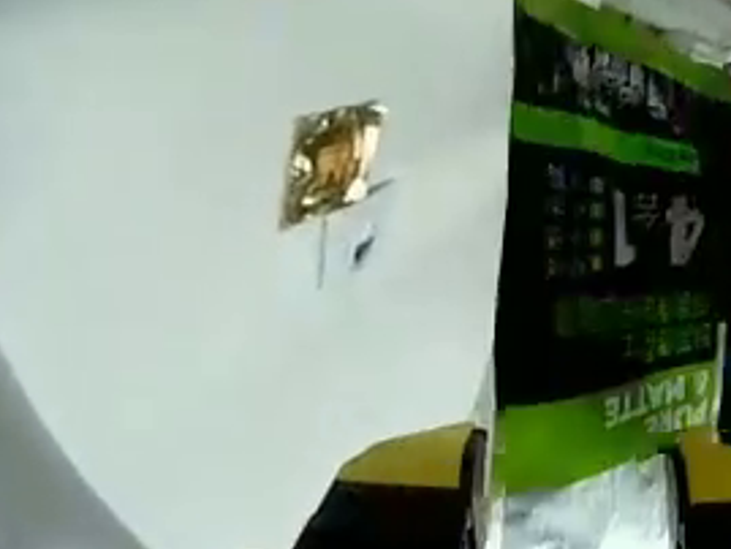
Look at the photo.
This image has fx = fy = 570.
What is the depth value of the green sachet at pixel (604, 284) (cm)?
10
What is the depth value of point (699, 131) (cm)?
11
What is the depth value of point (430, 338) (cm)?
58
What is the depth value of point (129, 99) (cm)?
20
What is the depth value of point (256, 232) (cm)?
30
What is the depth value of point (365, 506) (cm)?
9
